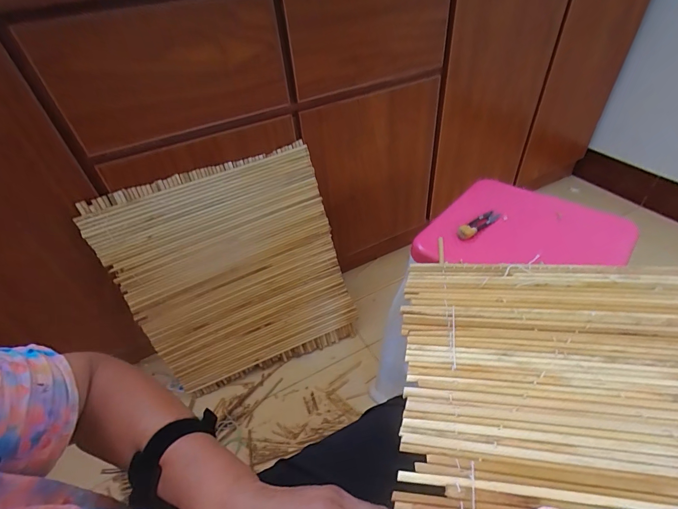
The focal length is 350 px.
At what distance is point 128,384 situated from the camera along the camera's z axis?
0.341 m

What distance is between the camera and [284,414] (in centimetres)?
80.1

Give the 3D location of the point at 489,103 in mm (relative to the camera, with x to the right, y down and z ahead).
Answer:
(439, -441, 1017)

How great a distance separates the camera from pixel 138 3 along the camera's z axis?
45.8cm

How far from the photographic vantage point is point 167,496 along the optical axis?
281 millimetres

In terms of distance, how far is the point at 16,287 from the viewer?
2.056ft

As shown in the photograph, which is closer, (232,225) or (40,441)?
(40,441)

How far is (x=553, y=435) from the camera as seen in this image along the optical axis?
233mm

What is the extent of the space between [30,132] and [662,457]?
793 mm

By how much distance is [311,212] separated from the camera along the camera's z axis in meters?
0.795

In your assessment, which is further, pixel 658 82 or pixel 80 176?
pixel 658 82

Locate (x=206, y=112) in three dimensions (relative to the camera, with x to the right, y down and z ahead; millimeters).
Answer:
(-243, -259, 638)

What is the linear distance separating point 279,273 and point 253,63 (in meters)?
0.431

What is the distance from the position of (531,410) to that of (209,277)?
0.651 meters

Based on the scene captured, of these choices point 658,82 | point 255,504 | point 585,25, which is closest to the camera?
point 255,504

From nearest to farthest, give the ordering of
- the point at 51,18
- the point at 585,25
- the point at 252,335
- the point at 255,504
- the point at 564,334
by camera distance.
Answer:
the point at 255,504 → the point at 564,334 → the point at 51,18 → the point at 252,335 → the point at 585,25

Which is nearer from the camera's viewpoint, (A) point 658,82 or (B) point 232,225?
(B) point 232,225

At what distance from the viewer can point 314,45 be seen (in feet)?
2.020

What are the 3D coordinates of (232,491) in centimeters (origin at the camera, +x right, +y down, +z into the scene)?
(-8.0, 17.9, 26.3)

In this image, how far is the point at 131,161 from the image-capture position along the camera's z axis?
606mm

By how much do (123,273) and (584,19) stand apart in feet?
4.440

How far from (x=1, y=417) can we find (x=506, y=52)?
3.892 feet

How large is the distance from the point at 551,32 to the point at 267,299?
1059 mm
